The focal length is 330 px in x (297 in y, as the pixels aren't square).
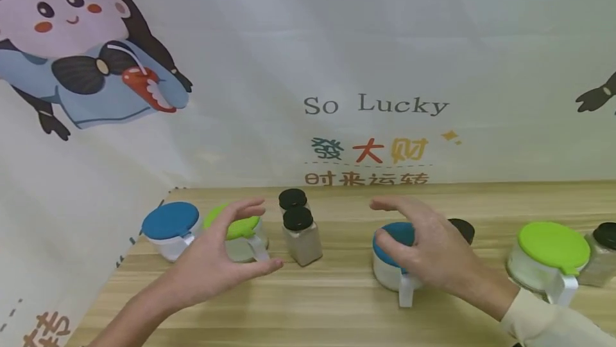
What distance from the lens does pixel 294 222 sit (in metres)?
0.494

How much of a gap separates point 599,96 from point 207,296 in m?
0.583

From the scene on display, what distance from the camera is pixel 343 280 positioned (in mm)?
487

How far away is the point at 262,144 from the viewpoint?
2.005ft

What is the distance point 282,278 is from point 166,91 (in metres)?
0.370

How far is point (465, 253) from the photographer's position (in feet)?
1.047

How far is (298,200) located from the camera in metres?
0.519

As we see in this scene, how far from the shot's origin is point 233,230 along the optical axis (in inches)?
19.47

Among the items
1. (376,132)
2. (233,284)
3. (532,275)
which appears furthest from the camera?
(376,132)

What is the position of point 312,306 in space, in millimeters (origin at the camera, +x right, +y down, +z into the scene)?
(6, 207, 456)

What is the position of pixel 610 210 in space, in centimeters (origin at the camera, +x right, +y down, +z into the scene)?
(52.1, 7.1, 51.8)

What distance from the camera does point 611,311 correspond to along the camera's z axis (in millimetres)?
380

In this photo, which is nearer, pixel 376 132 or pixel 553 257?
pixel 553 257

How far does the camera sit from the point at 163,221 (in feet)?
1.770

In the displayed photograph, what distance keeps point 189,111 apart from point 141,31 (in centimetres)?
13.7

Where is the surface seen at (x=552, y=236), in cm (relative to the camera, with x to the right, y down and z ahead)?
(30.6, 8.7, 38.3)

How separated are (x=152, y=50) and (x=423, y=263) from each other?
0.477 meters

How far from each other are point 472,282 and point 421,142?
1.002 feet

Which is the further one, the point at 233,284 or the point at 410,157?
the point at 410,157

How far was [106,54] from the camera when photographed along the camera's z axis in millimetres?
520

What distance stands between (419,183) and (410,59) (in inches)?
12.19

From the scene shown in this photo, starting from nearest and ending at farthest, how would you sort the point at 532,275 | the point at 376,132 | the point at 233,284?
the point at 233,284 → the point at 532,275 → the point at 376,132
